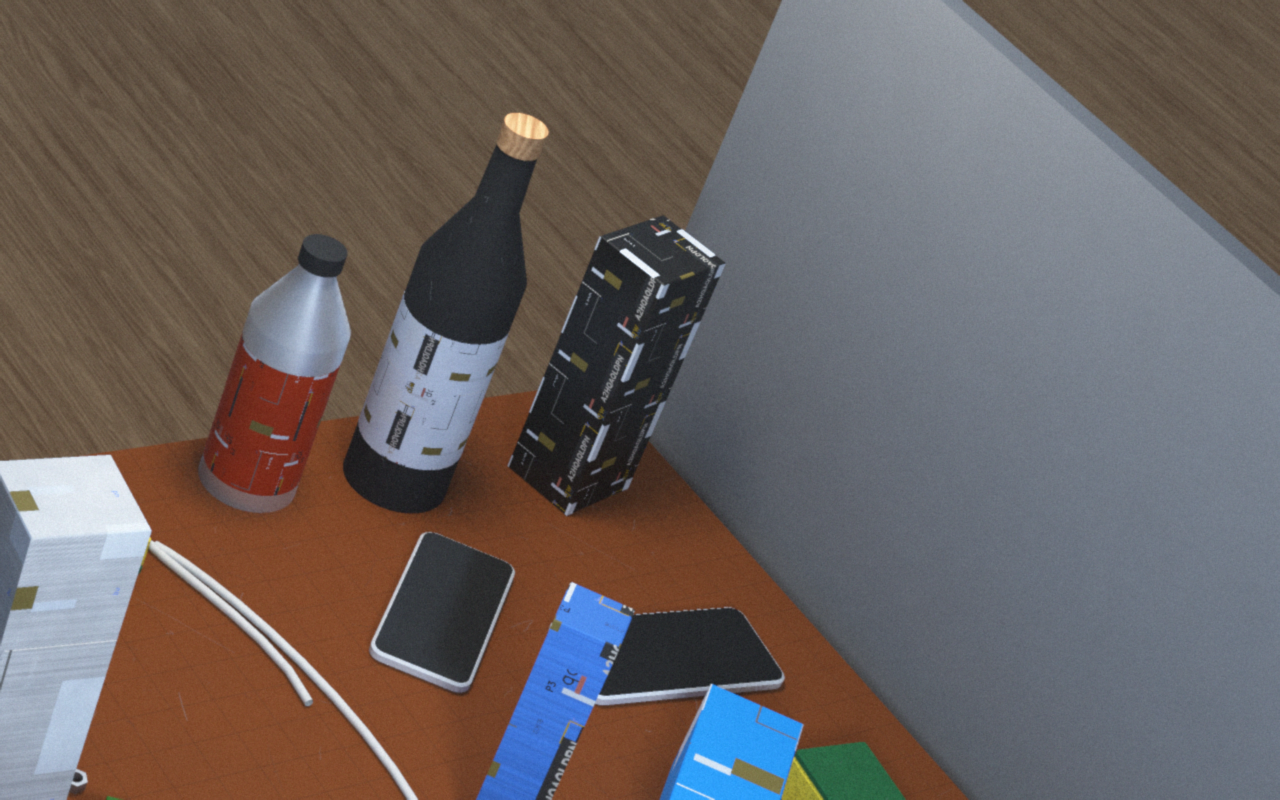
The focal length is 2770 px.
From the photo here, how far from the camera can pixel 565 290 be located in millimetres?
3464

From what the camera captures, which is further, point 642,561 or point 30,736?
point 642,561

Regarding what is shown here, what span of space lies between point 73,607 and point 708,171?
240.9cm

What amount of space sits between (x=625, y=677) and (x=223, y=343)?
1367 mm

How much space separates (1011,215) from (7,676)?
2.427ft

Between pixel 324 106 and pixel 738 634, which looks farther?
pixel 324 106

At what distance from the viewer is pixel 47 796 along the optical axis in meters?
1.598

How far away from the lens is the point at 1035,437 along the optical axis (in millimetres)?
1865

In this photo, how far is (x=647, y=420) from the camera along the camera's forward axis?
2.002m

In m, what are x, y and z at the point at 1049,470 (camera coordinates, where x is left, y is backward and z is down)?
(-0.275, -1.859, 0.047)

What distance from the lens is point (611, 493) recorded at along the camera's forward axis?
203.3 cm

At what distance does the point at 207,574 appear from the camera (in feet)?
5.943

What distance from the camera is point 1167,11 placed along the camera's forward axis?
4.898 m

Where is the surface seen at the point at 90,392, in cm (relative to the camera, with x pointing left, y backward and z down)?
(58.8, -296.9, -0.8)

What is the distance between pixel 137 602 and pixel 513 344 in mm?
1580

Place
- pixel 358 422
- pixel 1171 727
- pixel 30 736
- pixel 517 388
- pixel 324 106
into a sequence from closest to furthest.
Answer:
1. pixel 30 736
2. pixel 1171 727
3. pixel 358 422
4. pixel 517 388
5. pixel 324 106

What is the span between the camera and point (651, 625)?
6.285 feet
